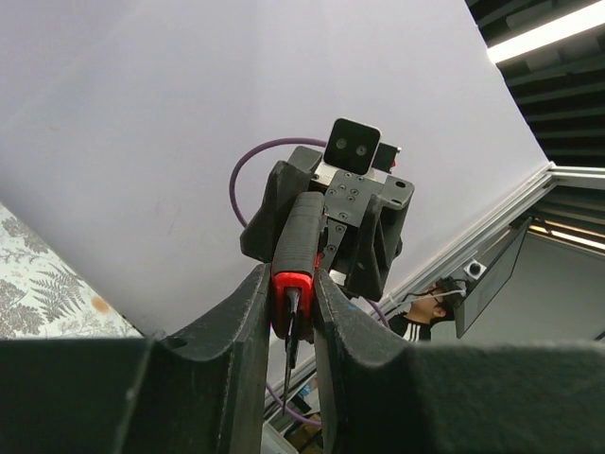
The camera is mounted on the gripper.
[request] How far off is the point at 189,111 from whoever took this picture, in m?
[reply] Roughly 0.73 m.
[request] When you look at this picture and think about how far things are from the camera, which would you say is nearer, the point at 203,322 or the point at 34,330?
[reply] The point at 203,322.
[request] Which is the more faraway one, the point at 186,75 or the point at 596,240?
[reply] The point at 596,240.
